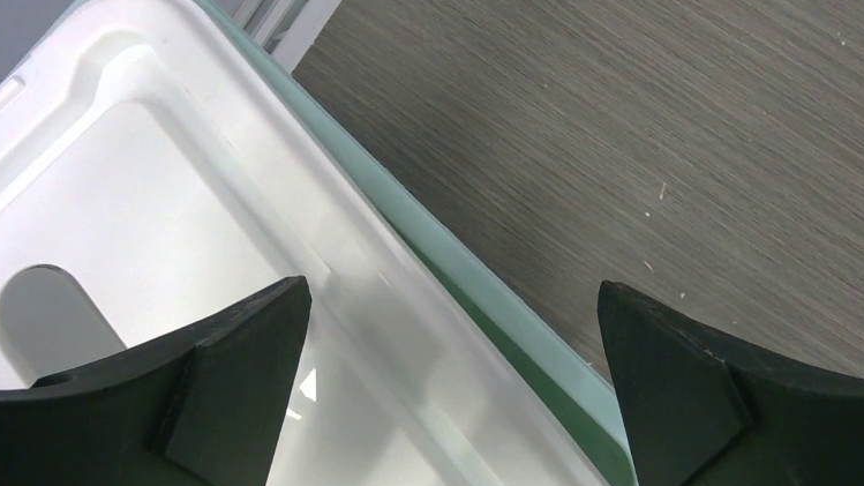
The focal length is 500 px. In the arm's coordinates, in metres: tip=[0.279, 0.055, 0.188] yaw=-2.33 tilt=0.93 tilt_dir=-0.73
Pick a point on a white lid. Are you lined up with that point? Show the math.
White lid: pixel (159, 185)
Going straight down, the gripper lands at: (451, 291)
Offset right in the image ≈ -0.103 m
Offset up in the image ≈ 0.036 m
Image right, in the arm's axes = (cos(yaw), sin(yaw)) = (cos(-2.33), sin(-2.33)) = (-0.688, -0.725)
Image up, in the arm's axes = (-sin(yaw), cos(yaw)) = (0.725, -0.688)
Move = offset right × image right + offset up × image up = -0.103 × (-0.688, -0.725) + 0.036 × (0.725, -0.688) = (0.097, 0.050) m
Target = tip + move = (0.279, 0.055) + (0.097, 0.050) = (0.376, 0.105) m
Length of the move = √(0.097² + 0.050²) = 0.109 m
Lined up (within 0.02 m)? 0.109 ≥ 0.02, so no
